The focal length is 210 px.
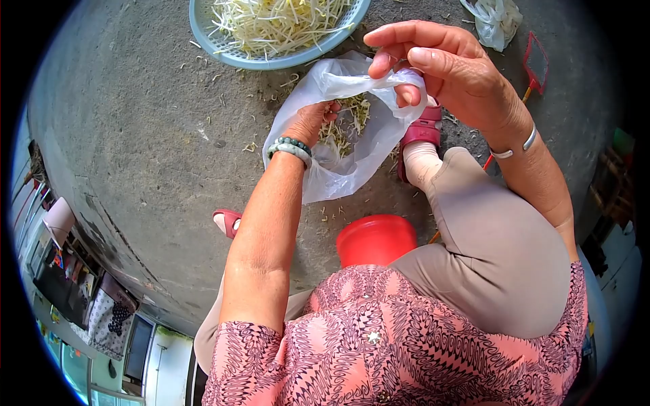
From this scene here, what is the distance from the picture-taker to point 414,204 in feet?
1.817

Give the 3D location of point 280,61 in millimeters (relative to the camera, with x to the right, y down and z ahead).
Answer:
(-73, -197, 245)

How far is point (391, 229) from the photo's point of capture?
21.33 inches

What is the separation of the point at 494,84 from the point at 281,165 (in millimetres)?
258

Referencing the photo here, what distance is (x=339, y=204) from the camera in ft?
1.813

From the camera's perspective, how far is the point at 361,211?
57.7 cm

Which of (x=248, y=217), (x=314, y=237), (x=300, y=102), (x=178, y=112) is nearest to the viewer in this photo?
(x=248, y=217)

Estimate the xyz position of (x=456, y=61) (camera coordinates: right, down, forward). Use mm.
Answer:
(85, -94, 100)

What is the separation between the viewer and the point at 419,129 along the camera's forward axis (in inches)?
14.63

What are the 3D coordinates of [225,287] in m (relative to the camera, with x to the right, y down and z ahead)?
(-0.124, 0.104, 0.205)

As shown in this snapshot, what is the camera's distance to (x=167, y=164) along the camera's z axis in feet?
1.529

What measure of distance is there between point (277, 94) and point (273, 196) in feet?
0.790

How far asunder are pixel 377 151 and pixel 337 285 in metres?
0.214

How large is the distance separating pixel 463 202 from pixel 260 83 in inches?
16.24

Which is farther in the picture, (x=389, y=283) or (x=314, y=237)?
(x=314, y=237)

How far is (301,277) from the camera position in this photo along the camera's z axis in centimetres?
82.3

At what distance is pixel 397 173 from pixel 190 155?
543 millimetres

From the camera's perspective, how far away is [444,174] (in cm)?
30.1

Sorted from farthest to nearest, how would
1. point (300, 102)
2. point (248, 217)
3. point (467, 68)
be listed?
1. point (300, 102)
2. point (248, 217)
3. point (467, 68)

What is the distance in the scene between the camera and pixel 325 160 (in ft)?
1.493

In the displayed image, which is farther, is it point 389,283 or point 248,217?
point 389,283

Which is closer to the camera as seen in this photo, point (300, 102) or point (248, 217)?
point (248, 217)

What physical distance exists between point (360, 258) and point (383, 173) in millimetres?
225
